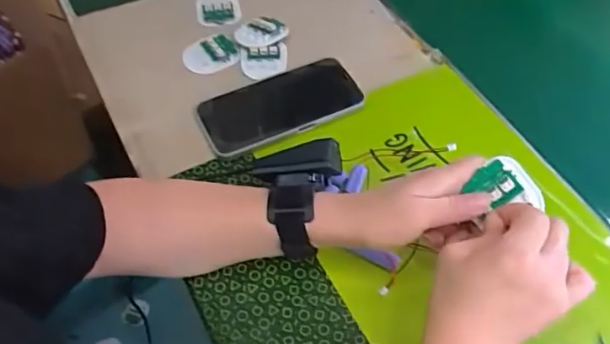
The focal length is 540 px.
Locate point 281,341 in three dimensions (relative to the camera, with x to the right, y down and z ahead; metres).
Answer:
(-0.018, 0.130, 0.413)

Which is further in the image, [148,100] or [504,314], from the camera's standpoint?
[148,100]

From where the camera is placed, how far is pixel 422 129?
534mm

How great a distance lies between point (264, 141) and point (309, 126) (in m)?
0.049

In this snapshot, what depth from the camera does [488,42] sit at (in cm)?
108.7

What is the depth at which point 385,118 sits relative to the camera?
53.4 cm

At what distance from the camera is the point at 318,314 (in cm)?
42.7

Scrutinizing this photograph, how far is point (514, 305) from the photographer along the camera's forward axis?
1.050 feet

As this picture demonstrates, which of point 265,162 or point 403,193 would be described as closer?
point 403,193

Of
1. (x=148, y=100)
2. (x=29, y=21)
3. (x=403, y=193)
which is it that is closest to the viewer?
(x=403, y=193)

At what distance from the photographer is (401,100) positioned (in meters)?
0.549

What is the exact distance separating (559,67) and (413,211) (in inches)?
30.33

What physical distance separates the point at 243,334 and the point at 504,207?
0.701ft

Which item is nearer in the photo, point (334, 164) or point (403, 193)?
point (403, 193)

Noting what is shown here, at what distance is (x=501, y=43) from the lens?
1.039 meters

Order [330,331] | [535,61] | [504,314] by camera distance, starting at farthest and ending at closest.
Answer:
[535,61], [330,331], [504,314]

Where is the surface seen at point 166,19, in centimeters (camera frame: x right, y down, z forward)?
(-15.6, -17.1, 61.1)

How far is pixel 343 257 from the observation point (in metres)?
0.449

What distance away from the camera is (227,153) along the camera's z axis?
1.643 ft

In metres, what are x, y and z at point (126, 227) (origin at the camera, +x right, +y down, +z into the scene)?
(-0.140, 0.043, 0.425)

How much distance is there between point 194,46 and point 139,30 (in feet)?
0.228

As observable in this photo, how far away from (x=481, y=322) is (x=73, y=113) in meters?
0.628

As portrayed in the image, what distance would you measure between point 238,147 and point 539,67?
741 mm
